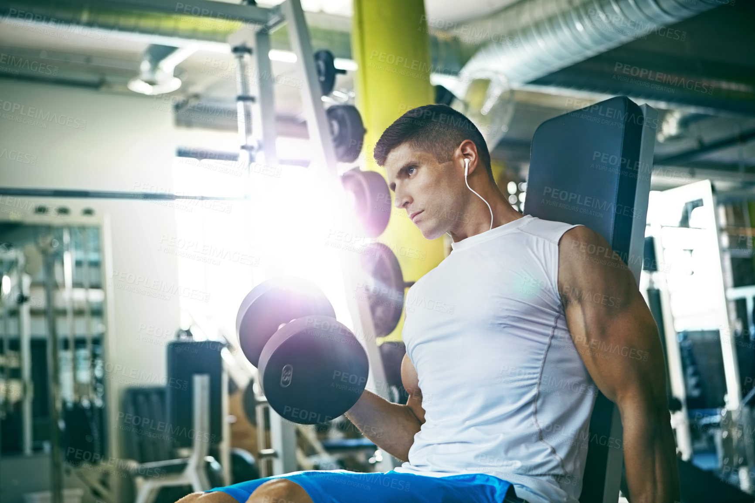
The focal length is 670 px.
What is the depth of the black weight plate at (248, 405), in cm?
535.5
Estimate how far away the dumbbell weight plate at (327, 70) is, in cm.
330.9
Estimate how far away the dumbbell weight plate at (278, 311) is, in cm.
168.9
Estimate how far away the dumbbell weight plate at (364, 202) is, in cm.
309.0
